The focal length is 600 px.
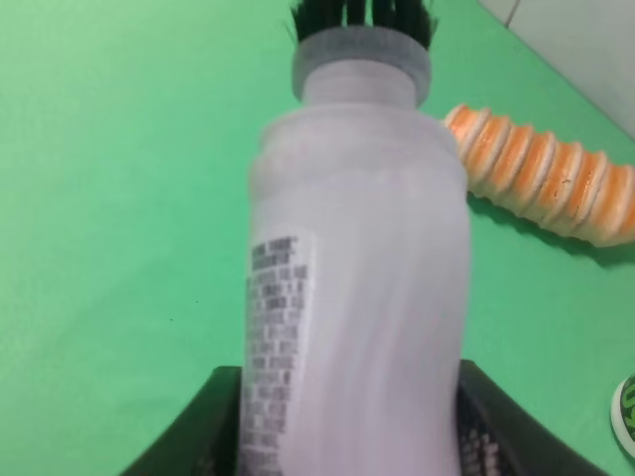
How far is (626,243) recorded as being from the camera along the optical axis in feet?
1.23

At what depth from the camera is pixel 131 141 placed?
358 mm

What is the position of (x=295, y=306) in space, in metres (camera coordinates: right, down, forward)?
(-0.003, 0.010, 0.092)

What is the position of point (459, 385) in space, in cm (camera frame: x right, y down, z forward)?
(2.5, 2.4, 10.2)

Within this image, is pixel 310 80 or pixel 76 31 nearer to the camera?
pixel 310 80

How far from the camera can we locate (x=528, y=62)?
17.23 inches

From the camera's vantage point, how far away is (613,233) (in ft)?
1.14

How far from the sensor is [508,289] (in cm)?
34.9

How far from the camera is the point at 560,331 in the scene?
13.40 inches

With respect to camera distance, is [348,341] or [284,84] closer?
[348,341]

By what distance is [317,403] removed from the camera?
88 millimetres

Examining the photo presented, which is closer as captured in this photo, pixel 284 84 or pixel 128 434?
pixel 128 434

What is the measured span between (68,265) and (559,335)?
26.9 cm

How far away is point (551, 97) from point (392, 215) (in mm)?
378

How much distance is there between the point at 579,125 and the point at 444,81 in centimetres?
9.8

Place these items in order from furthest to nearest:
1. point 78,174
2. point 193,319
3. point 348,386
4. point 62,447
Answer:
1. point 78,174
2. point 193,319
3. point 62,447
4. point 348,386

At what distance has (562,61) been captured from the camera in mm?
429

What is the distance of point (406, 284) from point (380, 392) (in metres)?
0.02

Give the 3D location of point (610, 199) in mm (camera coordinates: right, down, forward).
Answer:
(169, -24, 346)

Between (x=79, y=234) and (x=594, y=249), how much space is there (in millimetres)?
301

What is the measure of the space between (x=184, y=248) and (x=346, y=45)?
0.24m

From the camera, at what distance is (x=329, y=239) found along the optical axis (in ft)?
0.30

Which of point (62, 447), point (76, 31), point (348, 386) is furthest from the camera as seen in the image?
point (76, 31)
